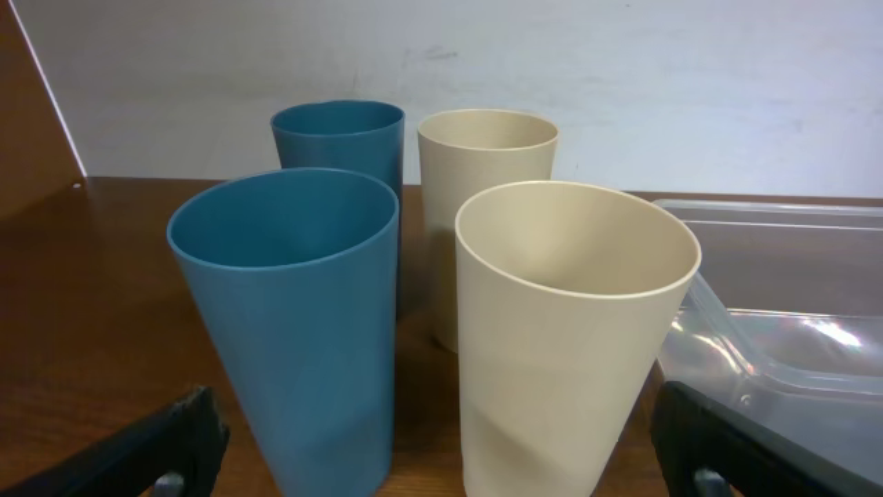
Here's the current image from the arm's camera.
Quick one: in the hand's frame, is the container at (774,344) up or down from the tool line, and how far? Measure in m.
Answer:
0.153 meters down.
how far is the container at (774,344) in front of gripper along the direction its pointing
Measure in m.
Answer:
About 0.216 meters.
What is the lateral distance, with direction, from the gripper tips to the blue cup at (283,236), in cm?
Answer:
8.1 centimeters left.
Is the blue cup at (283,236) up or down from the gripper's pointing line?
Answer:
Down.
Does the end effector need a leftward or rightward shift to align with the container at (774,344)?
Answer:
Right.
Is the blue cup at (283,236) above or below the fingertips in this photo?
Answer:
Above.
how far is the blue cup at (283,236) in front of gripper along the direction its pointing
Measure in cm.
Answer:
About 13.8 centimeters.
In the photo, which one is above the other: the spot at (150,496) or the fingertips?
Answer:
The fingertips.
